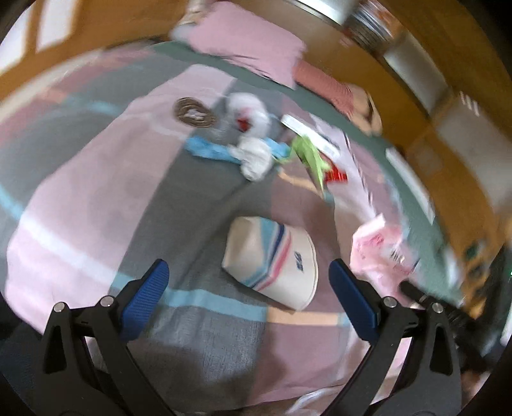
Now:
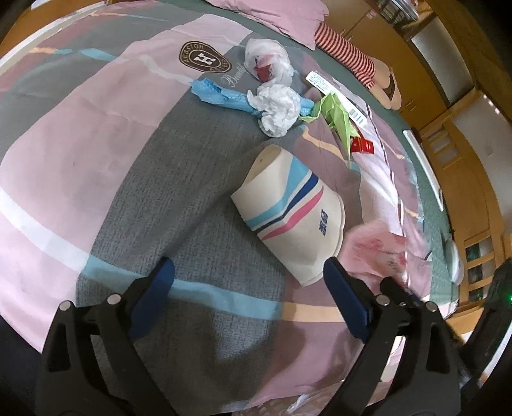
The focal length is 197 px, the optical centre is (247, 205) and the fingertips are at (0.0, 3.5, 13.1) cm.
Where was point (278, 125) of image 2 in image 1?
[255, 171]
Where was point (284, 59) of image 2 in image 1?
[261, 109]
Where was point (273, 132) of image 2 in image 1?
[252, 176]
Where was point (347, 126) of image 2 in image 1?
[318, 164]
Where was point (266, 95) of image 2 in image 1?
[243, 148]
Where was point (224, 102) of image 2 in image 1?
[212, 155]
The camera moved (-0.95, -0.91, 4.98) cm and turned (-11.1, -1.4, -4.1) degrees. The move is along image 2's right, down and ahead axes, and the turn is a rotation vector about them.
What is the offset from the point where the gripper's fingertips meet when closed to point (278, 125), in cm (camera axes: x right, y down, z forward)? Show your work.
Same point in image 1: (255, 171)
Lens distortion: too large to triangulate
Estimated depth ≈ 17.5 cm
Right of the camera ≈ 2.9 cm
Down from the camera ≈ -7.7 cm
From the fingertips = (right, down, depth) - fingertips = (2.9, -7.7, 17.5) - (0.0, 3.5, 13.1) = (2.9, -11.2, 4.4) cm
Between the fingers? no
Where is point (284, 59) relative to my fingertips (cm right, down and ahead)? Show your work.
Same point in image 1: (261, 109)
Lens distortion: too large to triangulate
Estimated depth ≈ 21.9 cm
Right of the camera ≈ 5.2 cm
Down from the camera ≈ -20.9 cm
From the fingertips = (right, down, depth) - fingertips = (5.2, -20.9, 21.9) - (0.0, 3.5, 13.1) = (5.2, -24.4, 8.8) cm
Between the fingers? no
